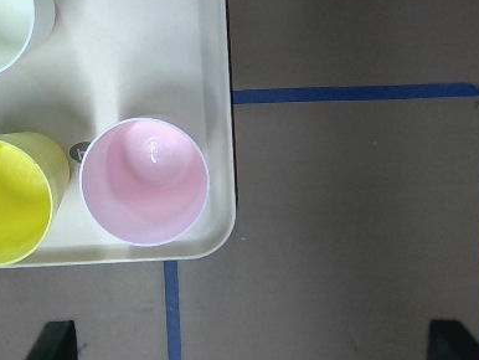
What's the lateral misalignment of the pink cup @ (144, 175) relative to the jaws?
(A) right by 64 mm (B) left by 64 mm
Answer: B
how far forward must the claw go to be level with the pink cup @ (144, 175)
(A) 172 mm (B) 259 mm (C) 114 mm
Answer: B
